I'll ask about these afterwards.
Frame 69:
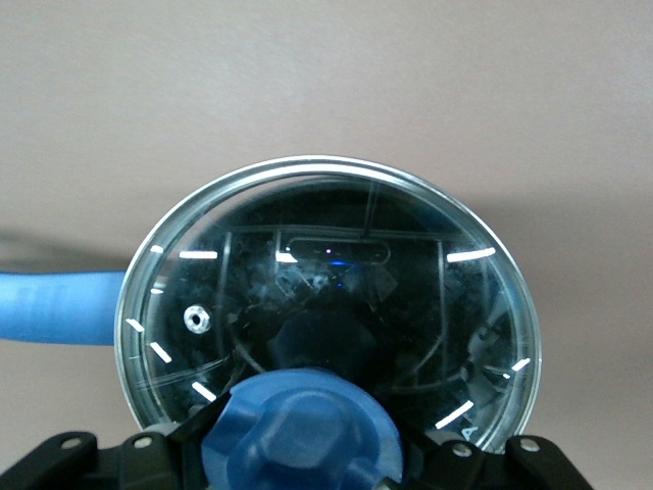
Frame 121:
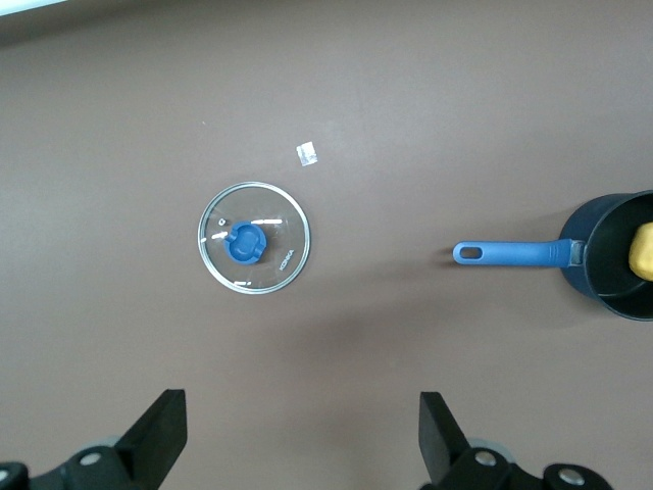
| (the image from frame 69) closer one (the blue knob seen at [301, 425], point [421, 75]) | The blue knob seen at [301, 425] |
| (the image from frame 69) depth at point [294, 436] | 0.113 meters |
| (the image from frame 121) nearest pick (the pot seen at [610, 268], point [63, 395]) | The pot seen at [610, 268] |
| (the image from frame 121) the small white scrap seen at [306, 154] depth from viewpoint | 0.583 meters |
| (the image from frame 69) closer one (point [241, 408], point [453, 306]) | Point [241, 408] |
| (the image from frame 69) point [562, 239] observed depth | 0.252 meters |
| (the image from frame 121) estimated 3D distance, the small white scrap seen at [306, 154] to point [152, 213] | 0.255 meters |
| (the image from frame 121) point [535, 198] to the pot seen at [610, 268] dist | 0.146 meters |
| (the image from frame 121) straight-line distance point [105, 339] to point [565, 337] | 0.729 meters |
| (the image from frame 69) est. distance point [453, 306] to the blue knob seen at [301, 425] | 0.086 meters |
